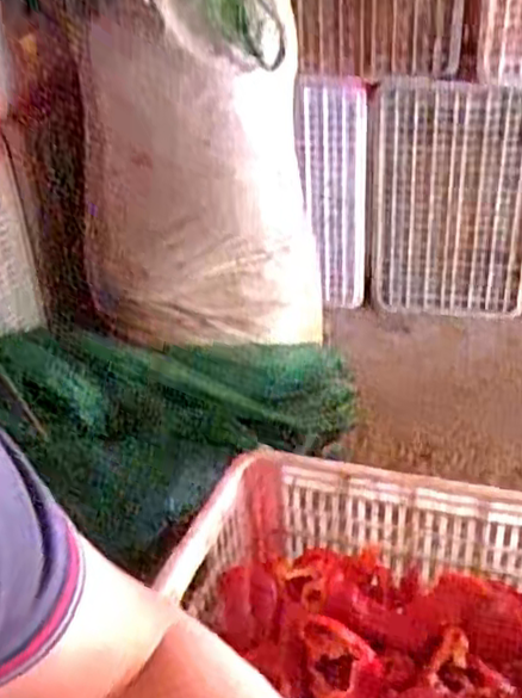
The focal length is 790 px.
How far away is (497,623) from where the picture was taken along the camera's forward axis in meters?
0.837

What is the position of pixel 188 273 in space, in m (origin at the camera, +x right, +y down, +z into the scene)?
(-0.122, -0.127, 1.381)

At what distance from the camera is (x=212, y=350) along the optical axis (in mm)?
1449

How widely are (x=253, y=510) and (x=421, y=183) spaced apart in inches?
34.47

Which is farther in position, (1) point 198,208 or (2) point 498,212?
(2) point 498,212

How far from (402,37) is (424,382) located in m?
0.721

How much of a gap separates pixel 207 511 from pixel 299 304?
59.8 cm

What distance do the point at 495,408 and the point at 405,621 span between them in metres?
1.000

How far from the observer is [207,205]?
4.277ft

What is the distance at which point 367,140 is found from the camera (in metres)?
1.580

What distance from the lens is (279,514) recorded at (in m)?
0.969

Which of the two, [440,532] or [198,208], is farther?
[198,208]

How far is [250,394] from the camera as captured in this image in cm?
139.9

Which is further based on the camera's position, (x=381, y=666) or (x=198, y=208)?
(x=198, y=208)

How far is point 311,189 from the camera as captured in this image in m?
1.653

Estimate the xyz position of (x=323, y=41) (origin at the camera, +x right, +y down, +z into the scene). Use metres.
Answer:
(0.115, -0.550, 1.471)

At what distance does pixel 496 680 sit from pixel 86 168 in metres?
1.035

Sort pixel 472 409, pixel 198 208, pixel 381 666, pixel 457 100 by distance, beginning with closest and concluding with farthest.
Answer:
pixel 381 666
pixel 198 208
pixel 457 100
pixel 472 409

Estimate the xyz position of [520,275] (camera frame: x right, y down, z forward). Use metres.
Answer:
(0.536, -0.152, 1.622)

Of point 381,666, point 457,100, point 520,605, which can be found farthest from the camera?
point 457,100

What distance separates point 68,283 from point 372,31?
69.2cm

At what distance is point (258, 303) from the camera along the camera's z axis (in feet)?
4.584

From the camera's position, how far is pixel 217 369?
142.5 cm
